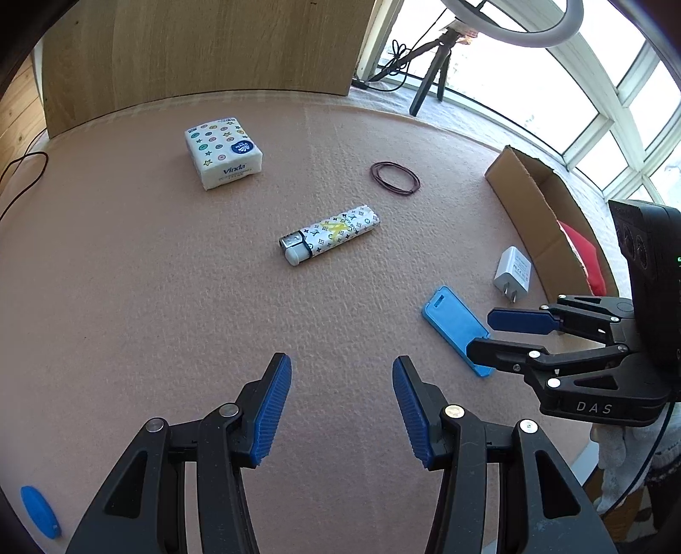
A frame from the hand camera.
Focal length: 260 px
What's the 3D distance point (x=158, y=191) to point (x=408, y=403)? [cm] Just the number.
24.5
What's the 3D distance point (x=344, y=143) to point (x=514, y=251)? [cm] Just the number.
21.9
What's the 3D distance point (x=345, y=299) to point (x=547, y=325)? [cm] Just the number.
15.6
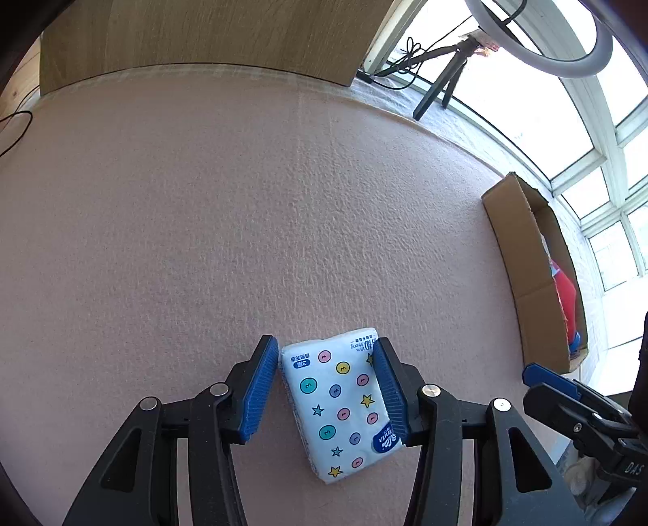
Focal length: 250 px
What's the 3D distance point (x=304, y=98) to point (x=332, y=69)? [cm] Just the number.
9.3
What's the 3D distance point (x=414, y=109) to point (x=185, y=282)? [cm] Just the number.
41.7
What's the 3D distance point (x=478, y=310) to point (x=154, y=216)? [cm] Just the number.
27.6
